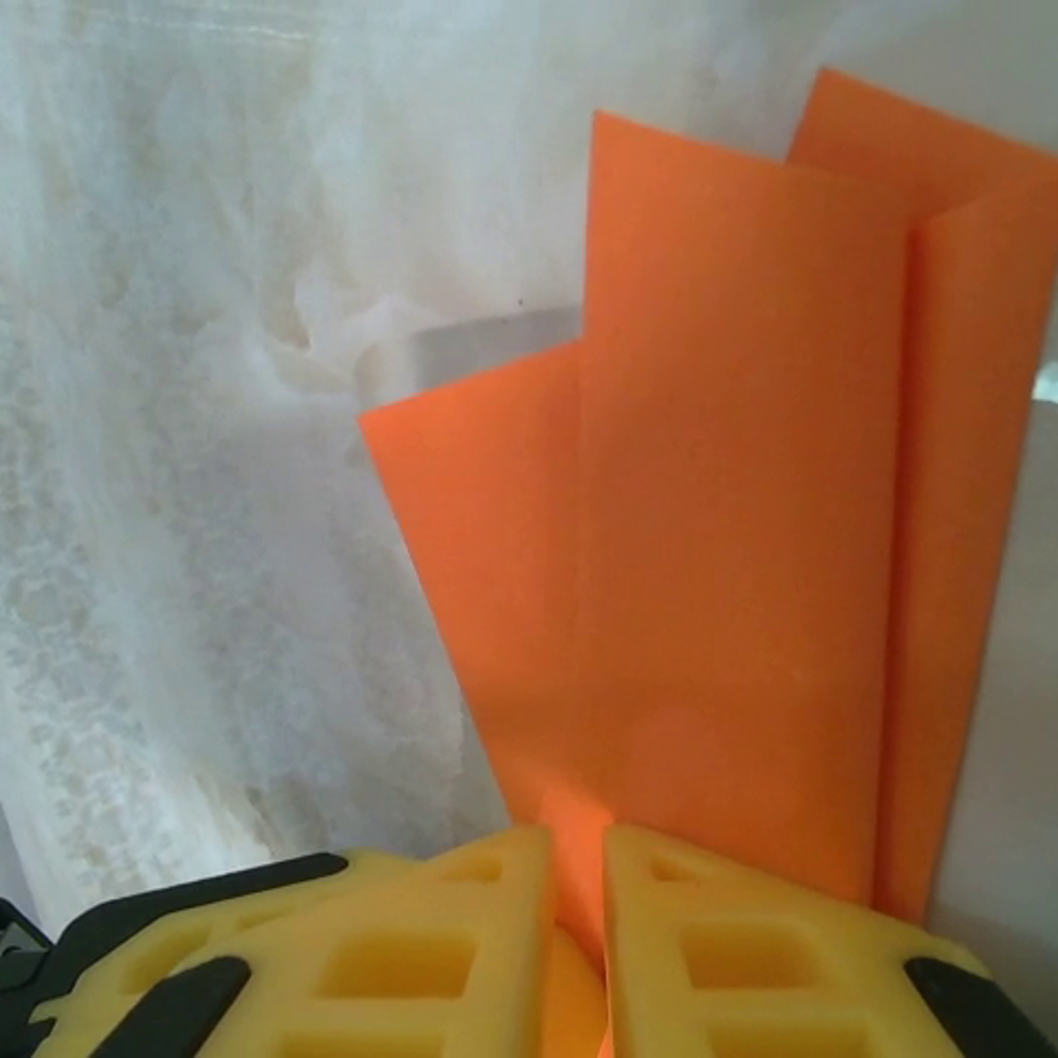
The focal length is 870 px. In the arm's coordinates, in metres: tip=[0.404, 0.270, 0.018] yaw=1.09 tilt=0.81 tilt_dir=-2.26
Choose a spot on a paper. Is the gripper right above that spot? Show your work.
Paper: at (649, 512)
Spot straight below the gripper: (631, 835)
Offset right in the picture ≈ 0.005 m
Offset up in the picture ≈ 0.040 m
Picture right, in the arm's axes = (cos(yaw), sin(yaw)) = (cos(1.09), sin(1.09)) = (0.462, 0.887)
Picture up, in the arm's axes = (-sin(yaw), cos(yaw)) = (-0.887, 0.462)
Move = offset right × picture right + offset up × picture up = 0.005 × (0.462, 0.887) + 0.040 × (-0.887, 0.462) = (-0.033, 0.023) m
Target = tip + move = (0.404, 0.270) + (-0.033, 0.023) = (0.371, 0.293) m
Length of the move = √((-0.033)² + 0.023²) = 0.040 m
Lined up (within 0.02 m)? 0.040 ≥ 0.02, so no
